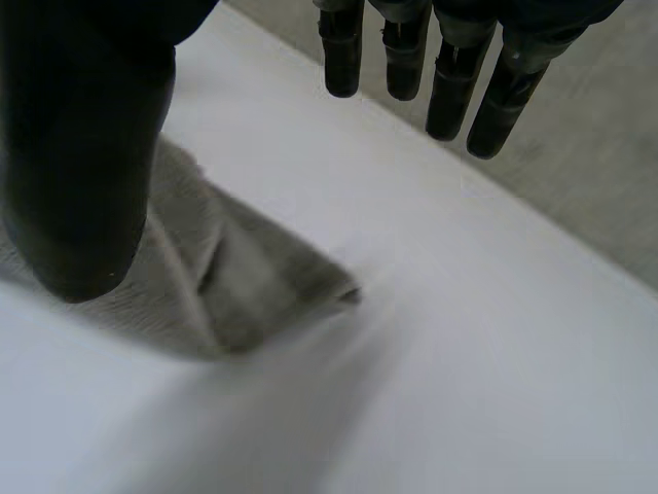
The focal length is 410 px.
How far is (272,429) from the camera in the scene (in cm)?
21.5

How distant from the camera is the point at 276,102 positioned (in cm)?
55.3

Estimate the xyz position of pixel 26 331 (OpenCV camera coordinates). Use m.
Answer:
(-0.150, 0.044, 0.201)

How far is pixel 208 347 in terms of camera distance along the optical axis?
23.2 cm

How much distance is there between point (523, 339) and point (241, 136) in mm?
350

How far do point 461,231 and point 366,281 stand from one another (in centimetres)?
19.5

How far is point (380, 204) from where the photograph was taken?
450mm

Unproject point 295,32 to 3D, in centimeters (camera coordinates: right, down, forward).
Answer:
(-5.8, -41.2, 78.6)

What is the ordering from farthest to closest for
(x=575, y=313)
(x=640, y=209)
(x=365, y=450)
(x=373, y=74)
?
1. (x=373, y=74)
2. (x=640, y=209)
3. (x=575, y=313)
4. (x=365, y=450)

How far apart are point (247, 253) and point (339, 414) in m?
0.120

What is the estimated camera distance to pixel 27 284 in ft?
0.711

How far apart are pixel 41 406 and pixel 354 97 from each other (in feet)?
2.140

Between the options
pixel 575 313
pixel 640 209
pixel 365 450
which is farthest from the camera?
pixel 640 209

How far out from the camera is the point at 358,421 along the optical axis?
0.239 metres

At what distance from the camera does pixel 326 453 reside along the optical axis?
0.217 m

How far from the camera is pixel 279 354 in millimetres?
248

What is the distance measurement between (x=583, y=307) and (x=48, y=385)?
19.95 inches

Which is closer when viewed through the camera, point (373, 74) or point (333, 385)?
point (333, 385)

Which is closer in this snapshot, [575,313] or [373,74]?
[575,313]

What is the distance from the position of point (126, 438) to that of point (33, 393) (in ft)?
0.154

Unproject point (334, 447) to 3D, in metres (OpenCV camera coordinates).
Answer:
(0.005, 0.112, 0.221)

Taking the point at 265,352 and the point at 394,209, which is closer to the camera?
the point at 265,352

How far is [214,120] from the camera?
450 millimetres
